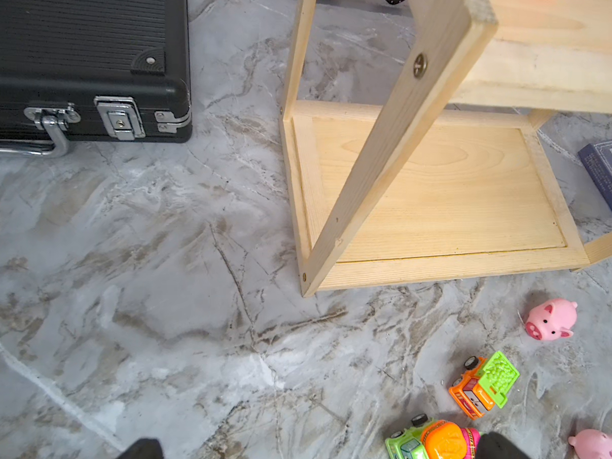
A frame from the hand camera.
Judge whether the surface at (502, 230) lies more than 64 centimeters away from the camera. No.
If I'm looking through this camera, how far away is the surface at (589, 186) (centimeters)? 41.8
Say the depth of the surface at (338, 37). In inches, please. 17.2
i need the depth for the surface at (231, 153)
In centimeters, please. 33.5
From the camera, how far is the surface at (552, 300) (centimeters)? 31.0
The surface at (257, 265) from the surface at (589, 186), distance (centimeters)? 42.3
